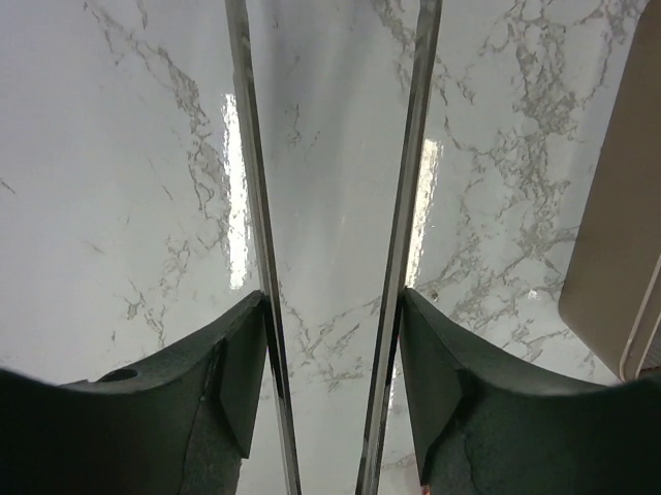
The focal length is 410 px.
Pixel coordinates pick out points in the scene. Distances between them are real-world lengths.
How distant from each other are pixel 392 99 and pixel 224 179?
0.285 feet

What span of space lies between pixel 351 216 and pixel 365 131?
0.138ft

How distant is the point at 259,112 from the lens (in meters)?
0.182

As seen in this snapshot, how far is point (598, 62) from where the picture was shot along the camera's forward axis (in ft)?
0.596

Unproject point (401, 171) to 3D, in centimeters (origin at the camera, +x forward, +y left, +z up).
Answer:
(19.8, -3.1, 3.8)

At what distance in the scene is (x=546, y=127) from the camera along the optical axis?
19.3cm

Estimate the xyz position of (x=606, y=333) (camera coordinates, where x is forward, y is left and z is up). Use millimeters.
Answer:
(198, -133, -42)

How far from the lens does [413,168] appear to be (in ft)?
0.647

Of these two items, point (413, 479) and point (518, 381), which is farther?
point (413, 479)

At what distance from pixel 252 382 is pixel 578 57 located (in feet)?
0.634

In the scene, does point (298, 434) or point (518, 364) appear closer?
point (518, 364)

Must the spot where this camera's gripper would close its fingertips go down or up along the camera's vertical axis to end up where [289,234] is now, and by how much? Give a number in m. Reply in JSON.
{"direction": "up", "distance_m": 0.026}

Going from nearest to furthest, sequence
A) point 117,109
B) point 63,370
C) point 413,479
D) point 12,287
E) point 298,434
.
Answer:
point 117,109, point 12,287, point 63,370, point 298,434, point 413,479

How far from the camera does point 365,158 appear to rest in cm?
19.4

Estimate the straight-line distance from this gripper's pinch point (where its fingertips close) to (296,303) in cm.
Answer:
8.0

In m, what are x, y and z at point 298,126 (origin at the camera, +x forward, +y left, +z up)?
(0.185, 0.017, 0.056)

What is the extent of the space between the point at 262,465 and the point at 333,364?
101 millimetres

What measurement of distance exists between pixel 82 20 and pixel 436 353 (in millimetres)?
185

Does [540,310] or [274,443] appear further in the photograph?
[274,443]

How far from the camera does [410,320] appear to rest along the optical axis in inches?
5.01

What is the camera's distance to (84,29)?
163 mm

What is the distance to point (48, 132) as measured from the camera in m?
0.179

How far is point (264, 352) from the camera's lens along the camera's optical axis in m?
0.139

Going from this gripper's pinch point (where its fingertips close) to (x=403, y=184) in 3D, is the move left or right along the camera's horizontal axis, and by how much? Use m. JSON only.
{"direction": "right", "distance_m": 0.035}

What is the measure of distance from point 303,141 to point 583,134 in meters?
0.136

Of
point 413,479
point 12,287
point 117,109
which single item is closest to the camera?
point 117,109

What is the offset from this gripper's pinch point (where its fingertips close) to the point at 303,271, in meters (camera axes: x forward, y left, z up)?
(0.068, 0.016, 0.006)
